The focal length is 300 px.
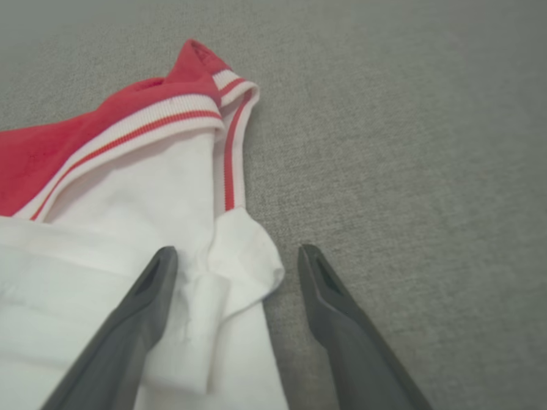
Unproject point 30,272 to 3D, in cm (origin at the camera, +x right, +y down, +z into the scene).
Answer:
(-8.9, 2.5, 9.9)

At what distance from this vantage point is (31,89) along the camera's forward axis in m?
0.18

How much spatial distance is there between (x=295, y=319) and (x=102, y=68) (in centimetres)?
18.0

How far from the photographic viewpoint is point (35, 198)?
11.4cm

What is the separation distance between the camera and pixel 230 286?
9.8 centimetres

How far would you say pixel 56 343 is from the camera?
3.60 inches

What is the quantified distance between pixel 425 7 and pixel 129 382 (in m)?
0.20

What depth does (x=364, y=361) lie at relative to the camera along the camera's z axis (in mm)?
67

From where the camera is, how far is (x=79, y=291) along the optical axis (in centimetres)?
9.8

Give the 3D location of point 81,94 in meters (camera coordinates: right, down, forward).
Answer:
(-0.111, -0.065, 0.161)

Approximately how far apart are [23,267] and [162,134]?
7.2 cm

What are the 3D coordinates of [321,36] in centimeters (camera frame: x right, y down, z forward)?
(2.4, -8.6, 15.7)

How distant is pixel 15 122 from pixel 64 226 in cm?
10.9

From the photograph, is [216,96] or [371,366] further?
[216,96]

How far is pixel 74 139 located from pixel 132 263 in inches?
2.33

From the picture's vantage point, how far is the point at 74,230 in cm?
10.8

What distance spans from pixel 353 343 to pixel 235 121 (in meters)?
0.10

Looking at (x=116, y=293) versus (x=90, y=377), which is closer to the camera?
(x=90, y=377)

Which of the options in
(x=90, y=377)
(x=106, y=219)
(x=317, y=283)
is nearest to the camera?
(x=90, y=377)

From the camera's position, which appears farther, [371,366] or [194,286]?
[194,286]

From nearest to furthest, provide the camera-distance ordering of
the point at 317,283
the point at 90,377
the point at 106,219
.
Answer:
the point at 90,377 < the point at 317,283 < the point at 106,219

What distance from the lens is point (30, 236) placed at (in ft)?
0.35

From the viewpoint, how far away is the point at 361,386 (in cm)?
6.5
